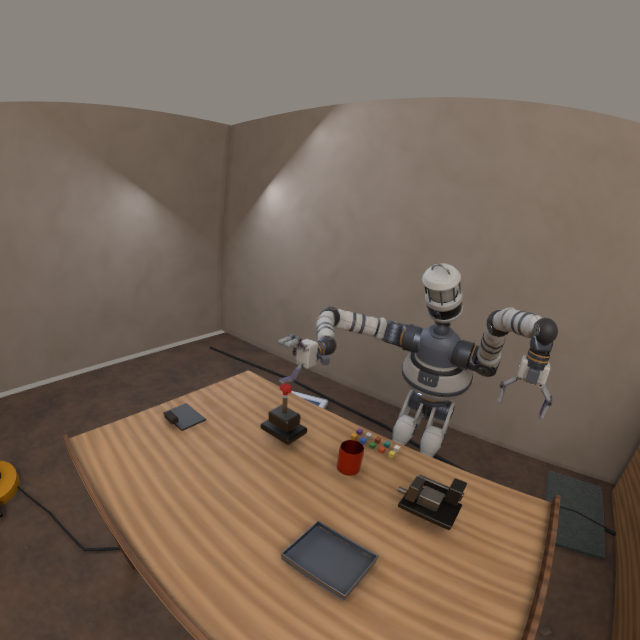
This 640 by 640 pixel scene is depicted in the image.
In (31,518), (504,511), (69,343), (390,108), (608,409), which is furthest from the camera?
(69,343)

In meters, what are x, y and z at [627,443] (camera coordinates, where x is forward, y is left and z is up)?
(1.563, -2.248, -0.903)

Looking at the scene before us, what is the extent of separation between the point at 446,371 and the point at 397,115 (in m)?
2.038

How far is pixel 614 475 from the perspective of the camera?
1.630 meters

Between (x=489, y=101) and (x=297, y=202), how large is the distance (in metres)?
1.909

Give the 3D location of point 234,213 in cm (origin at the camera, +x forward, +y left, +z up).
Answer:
(356.1, 97.2, 121.1)

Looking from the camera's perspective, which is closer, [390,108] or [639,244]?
[639,244]

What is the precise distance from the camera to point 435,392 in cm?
133.3

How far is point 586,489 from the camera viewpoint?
1.623 meters

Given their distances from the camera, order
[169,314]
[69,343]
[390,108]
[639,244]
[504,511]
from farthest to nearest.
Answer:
[169,314], [69,343], [390,108], [639,244], [504,511]

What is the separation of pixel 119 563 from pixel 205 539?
1011mm

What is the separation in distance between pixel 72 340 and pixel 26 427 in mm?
1056

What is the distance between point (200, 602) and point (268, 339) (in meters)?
3.155

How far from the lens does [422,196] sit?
2271 millimetres

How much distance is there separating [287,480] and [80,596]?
1.232m

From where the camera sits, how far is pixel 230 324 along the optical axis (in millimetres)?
3985

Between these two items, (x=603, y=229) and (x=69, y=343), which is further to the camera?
(x=69, y=343)

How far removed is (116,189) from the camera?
2571 millimetres

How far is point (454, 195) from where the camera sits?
212.3 centimetres

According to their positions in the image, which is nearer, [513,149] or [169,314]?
[513,149]

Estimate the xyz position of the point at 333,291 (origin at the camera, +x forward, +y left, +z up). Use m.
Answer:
(2.945, -0.120, 0.253)

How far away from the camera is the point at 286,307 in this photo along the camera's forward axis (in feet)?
10.951

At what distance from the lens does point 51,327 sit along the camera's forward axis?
237.6 cm
